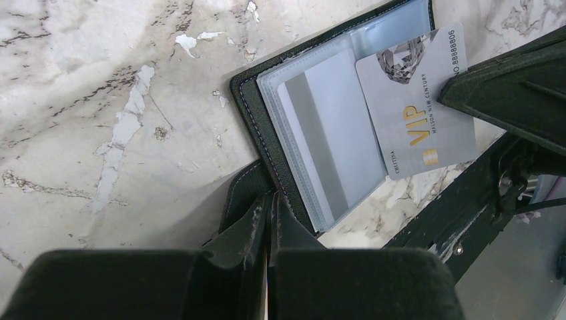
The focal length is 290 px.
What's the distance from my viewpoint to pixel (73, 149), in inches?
4.0
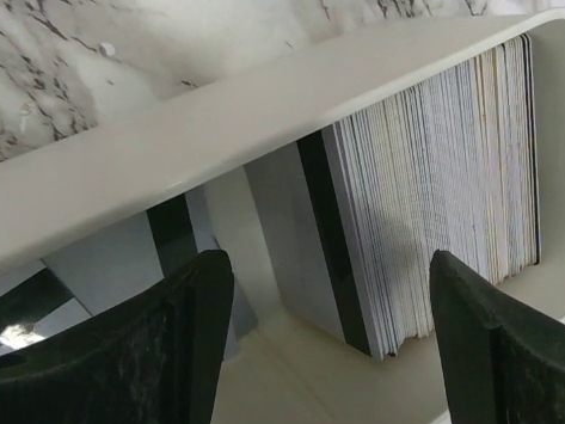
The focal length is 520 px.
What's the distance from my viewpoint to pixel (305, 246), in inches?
6.8
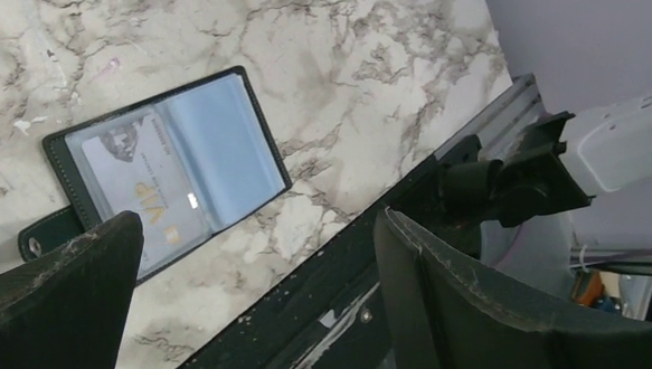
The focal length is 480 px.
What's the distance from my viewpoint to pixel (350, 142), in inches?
17.7
